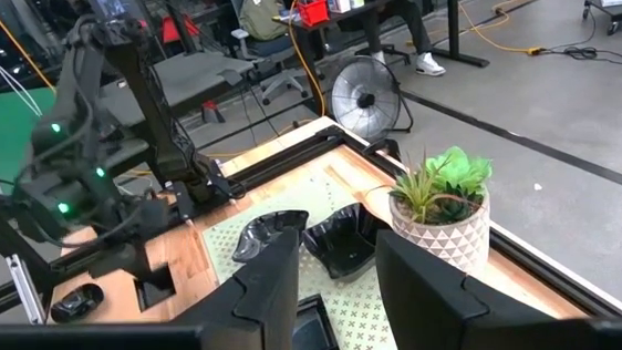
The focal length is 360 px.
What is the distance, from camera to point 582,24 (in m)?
3.13

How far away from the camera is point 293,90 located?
3.59 m

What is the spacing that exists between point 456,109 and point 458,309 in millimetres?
2750

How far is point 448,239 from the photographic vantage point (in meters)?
0.45

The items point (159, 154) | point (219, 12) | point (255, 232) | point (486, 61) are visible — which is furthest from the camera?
point (219, 12)

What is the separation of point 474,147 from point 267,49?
2097 mm

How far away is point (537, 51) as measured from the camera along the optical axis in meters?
2.96

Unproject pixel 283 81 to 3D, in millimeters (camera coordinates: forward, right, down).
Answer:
(3582, -269, -928)

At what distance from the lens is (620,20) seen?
283.2cm

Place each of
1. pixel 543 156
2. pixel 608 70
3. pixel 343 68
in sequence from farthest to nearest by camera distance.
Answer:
1. pixel 608 70
2. pixel 343 68
3. pixel 543 156

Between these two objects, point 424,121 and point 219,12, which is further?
point 219,12

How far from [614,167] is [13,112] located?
420.9 cm

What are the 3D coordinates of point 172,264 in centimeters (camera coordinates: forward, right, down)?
(70.5, -27.6, 17.7)

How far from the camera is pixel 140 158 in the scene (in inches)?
43.52

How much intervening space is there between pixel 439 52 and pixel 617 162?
6.390 feet

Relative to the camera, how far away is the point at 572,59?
2725mm

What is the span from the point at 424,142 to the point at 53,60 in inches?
133.78

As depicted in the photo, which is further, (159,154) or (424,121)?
(424,121)

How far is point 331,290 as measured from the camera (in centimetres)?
39.4

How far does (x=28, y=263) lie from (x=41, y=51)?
11.327 ft

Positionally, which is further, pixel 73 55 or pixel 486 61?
pixel 486 61

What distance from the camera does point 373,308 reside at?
1.192 ft

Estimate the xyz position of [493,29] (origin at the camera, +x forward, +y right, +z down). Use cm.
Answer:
(357.5, 180.3, -144.2)
